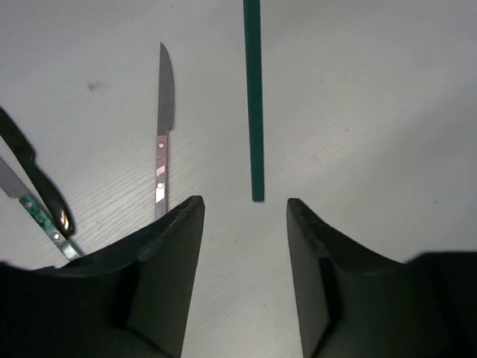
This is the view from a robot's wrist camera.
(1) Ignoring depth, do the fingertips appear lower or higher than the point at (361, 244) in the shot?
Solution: higher
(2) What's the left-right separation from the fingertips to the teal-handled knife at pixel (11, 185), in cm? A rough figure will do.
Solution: left: 26
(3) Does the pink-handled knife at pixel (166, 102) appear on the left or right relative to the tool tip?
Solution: left
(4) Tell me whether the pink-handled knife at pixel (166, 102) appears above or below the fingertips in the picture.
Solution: above
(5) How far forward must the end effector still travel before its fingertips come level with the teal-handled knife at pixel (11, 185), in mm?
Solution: 118
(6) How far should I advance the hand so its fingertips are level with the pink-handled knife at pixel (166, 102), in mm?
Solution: 212
